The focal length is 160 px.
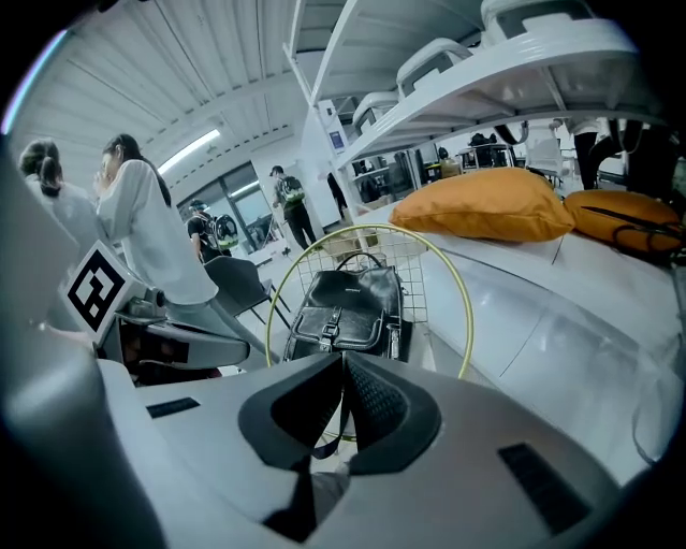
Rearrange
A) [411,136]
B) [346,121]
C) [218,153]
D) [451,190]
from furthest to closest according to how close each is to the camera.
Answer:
[346,121]
[218,153]
[411,136]
[451,190]

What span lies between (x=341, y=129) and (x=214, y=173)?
3.330 meters

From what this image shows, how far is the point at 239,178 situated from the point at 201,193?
113.4cm

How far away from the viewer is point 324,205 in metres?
3.545

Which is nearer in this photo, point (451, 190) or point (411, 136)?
point (451, 190)

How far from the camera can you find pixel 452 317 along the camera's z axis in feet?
2.326

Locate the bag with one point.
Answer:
[346,306]

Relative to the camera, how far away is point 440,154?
4.227 metres

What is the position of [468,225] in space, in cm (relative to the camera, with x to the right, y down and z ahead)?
(25.0, -9.8, 26.9)

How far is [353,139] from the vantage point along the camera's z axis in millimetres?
3784

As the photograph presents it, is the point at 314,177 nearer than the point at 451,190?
No

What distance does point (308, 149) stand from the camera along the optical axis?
3161 millimetres

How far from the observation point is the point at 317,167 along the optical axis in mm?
3304

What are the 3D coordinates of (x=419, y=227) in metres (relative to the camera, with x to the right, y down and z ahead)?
(0.188, -0.116, 0.371)

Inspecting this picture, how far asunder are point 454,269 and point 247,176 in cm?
460.3

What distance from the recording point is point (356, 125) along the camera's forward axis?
69.4cm

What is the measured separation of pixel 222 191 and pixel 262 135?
1.665 m

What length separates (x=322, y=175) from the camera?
337.6 centimetres
